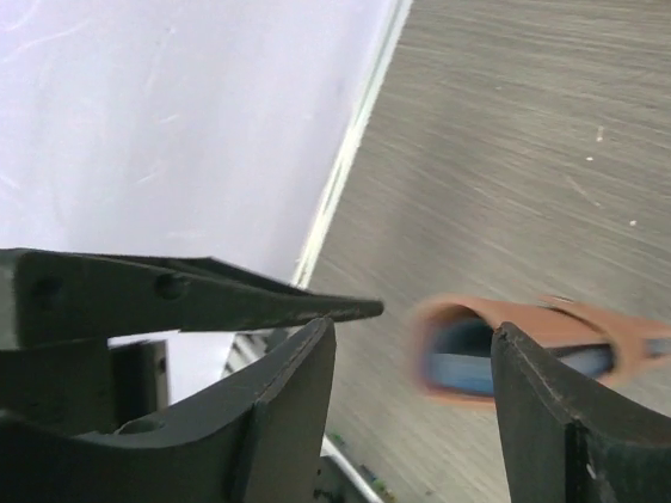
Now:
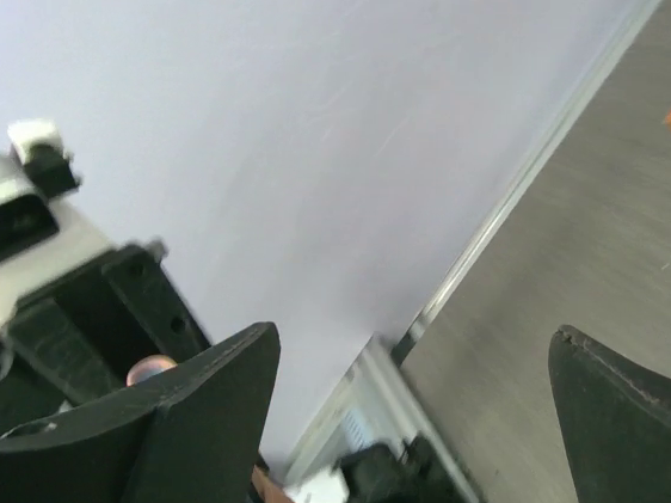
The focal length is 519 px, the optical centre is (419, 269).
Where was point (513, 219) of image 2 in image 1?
[372, 138]
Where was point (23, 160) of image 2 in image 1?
moved
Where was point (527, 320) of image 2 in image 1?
[421, 275]
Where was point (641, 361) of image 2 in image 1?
[589, 304]
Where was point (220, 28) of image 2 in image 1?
out of view
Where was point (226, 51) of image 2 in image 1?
out of view
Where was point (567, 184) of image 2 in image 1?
[431, 71]
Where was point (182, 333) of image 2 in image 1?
moved
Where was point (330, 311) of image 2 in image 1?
hidden
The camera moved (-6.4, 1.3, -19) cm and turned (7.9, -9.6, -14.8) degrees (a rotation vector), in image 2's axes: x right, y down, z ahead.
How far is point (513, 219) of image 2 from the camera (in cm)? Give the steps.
Same point in image 1: (372, 138)
Lens distortion: small
With the camera's turn undone = (372, 138) rotated by (-7.9, 9.6, 14.8) degrees = (484, 215)
Shift in x = 484 - 513 = -29 px
Pixels from centre = 484 - 419 = 65 px
Depth = (focal length * move right - pixels from centre * move ahead) / shift = (519 * (-6.4) - 65 * (-19)) / (-29) = (-3321.6 - (-1235)) / (-29) = -2086.6 / (-29) = 72.0 cm
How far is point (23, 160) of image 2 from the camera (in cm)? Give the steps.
Same point in image 1: it moved, so can't triangulate
Depth by eye ≈ 21.5 cm
